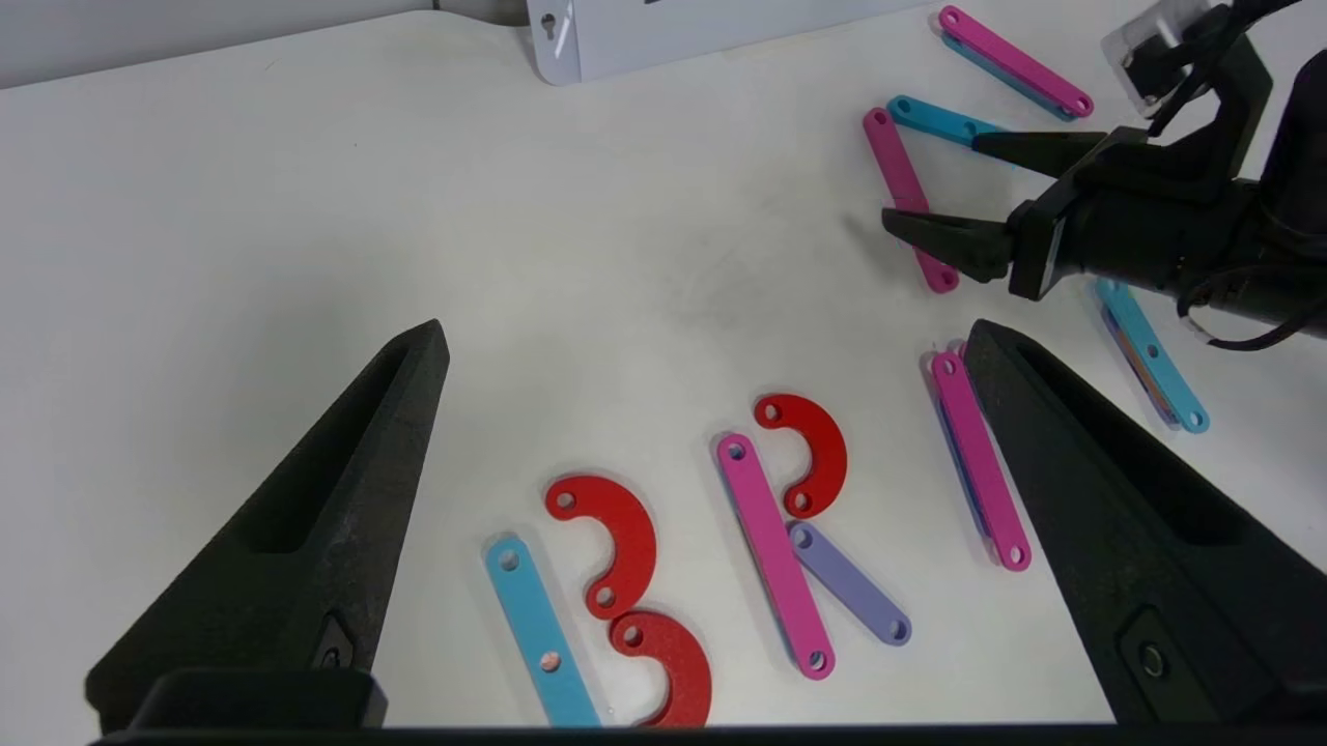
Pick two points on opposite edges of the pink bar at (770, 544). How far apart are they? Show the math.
True size ≈ 13.1 cm
Edges: (729, 435), (822, 679)
Size in the image = √((822 - 729)² + (679 - 435)²) = 261 px
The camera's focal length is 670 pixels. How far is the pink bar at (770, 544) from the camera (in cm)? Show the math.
Distance = focal length × true size / size in the image = 670 × 13.1 / 261 = 33.6 cm
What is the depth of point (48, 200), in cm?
31.7
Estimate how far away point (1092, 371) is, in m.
0.432
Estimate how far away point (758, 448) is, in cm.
36.7
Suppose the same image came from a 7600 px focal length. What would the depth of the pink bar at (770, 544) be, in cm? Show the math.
Distance = focal length × true size / size in the image = 7600 × 13.1 / 261 = 381.5 cm
